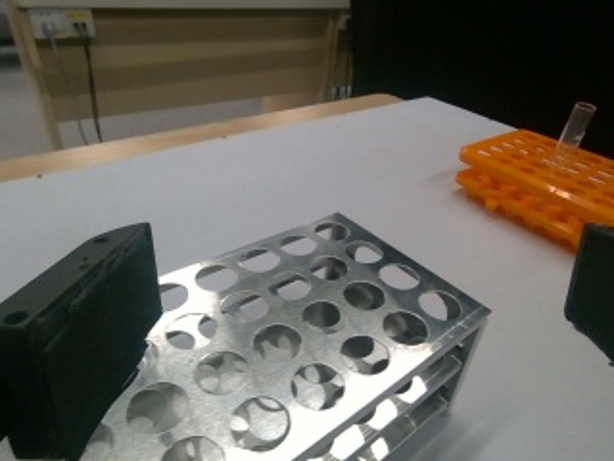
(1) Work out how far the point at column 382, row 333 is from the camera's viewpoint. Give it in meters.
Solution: approx. 0.165 meters
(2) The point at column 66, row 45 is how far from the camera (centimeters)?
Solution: approx. 134.4 centimeters
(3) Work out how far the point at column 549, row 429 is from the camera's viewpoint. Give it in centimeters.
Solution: approx. 21.5 centimeters
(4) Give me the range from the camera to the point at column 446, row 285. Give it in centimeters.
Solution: approx. 19.3 centimeters
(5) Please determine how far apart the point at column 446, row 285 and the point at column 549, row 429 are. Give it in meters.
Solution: approx. 0.104 meters
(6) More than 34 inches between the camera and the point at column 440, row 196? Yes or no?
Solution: no
